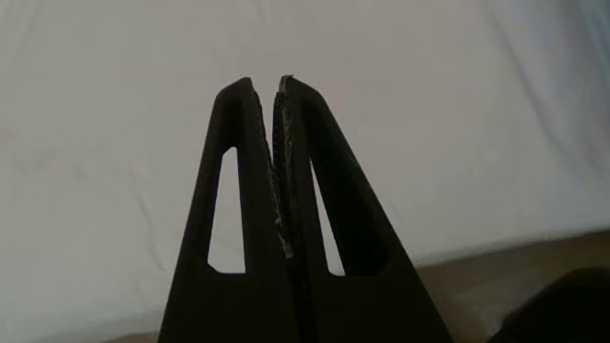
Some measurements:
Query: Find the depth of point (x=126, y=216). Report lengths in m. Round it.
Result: 0.50
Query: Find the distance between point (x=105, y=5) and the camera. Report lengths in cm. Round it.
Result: 49
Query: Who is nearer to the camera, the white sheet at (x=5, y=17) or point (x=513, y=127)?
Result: point (x=513, y=127)
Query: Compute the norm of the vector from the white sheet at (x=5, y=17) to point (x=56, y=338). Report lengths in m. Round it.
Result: 0.31
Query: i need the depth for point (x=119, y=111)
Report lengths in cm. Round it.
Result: 49
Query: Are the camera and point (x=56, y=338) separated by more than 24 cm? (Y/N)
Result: Y
